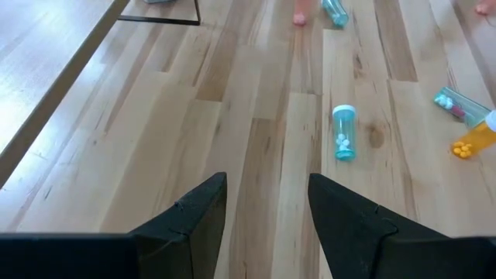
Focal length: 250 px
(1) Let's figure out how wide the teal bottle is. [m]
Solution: 0.023 metres
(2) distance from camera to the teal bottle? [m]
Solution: 0.295 metres
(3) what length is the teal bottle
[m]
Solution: 0.066 metres
